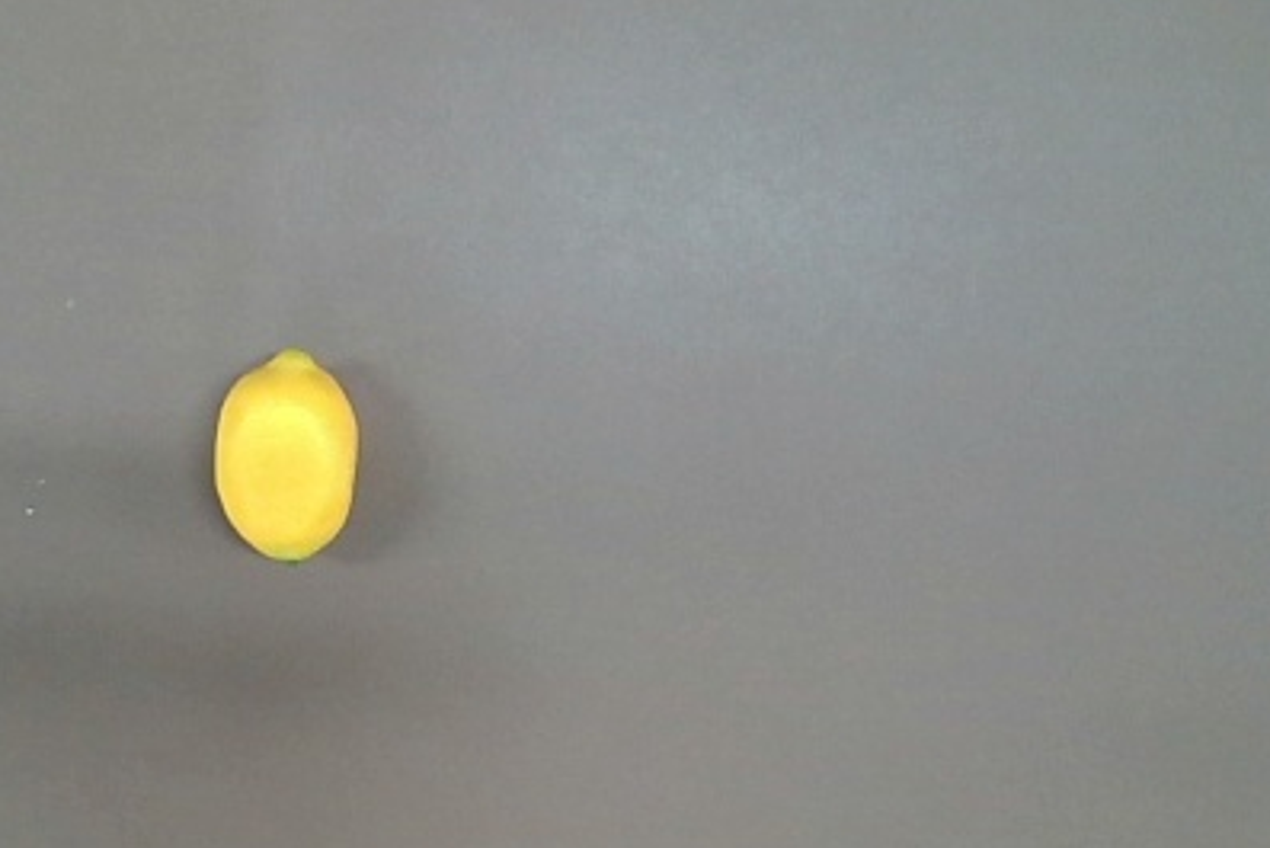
The breadth of the lemon @ x=283, y=424 is about 6cm.
The distance between the lens and the lemon @ x=283, y=424 is 51cm.
Judging from the image, the lemon @ x=283, y=424 is about 9cm long.
